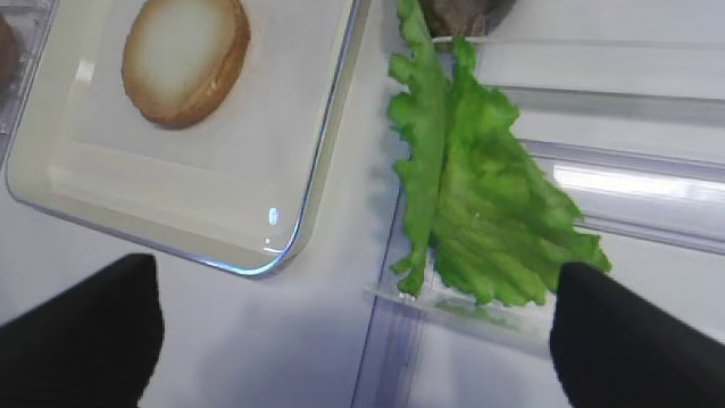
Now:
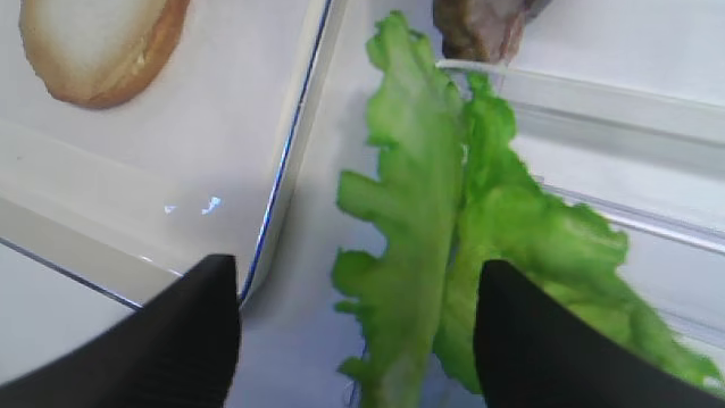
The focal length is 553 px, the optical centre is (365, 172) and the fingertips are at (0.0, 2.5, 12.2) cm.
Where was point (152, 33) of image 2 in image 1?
[222, 65]
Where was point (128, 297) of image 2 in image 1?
[218, 263]
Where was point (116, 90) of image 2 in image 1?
[195, 108]
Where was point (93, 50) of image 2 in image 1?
[177, 82]
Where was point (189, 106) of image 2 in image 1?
[249, 117]
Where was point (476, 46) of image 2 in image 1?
[445, 28]
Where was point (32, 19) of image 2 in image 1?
[131, 66]
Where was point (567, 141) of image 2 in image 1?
[527, 107]
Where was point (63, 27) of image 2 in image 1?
[154, 69]
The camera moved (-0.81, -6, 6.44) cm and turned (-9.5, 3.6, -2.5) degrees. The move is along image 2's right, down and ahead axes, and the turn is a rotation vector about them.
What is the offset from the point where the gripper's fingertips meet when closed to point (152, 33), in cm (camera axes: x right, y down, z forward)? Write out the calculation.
Match in image 1: (222, 65)
Lens distortion: small
Corrected for the turn = (222, 65) rotated by (9.5, -3.6, 2.5) degrees = (183, -45)
Disparity in y = -45 − 33 = -78 px
Pixels from centre = -45 − 172 = -217 px
Depth = (focal length × move down − pixels from centre × move ahead) ÷ disparity = (553 × (-6) − (-217) × 6.44) ÷ (-78) = (-3318 − (-1397.48)) ÷ (-78) = -1920.52 ÷ (-78) = 24.6 cm
Right of the camera = (x − centre x) × depth ÷ focal length = (152 − 365) × 24.6 ÷ 553 = -9.5 cm
Down from the camera = (y − centre y) × depth ÷ focal length = (33 − 172) × 24.6 ÷ 553 = -6.2 cm
Offset = (right, down, depth) − fingertips = (-9.5, -6.2, 24.6) − (0.0, 2.5, 12.2) = (-9.5, -8.7, 12.4) cm
Would the fingertips close on that exact spot? no
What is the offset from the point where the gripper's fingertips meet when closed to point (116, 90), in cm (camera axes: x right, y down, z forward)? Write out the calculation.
Match in image 1: (195, 108)
Lens distortion: small
Corrected for the turn = (195, 108) rotated by (9.5, -3.6, 2.5) degrees = (154, 1)
Disparity in y = 1 − 90 = -89 px
Pixels from centre = 1 − 172 = -171 px
Depth = (focal length × move down − pixels from centre × move ahead) ÷ disparity = (553 × (-6) − (-171) × 6.44) ÷ (-89) = (-3318 − (-1101.24)) ÷ (-89) = -2216.76 ÷ (-89) = 24.9 cm
Right of the camera = (x − centre x) × depth ÷ focal length = (116 − 365) × 24.9 ÷ 553 = -11.2 cm
Down from the camera = (y − centre y) × depth ÷ focal length = (90 − 172) × 24.9 ÷ 553 = -3.7 cm
Offset = (right, down, depth) − fingertips = (-11.2, -3.7, 24.9) − (0.0, 2.5, 12.2) = (-11.2, -6.2, 12.7) cm
Would the fingertips close on that exact spot? no
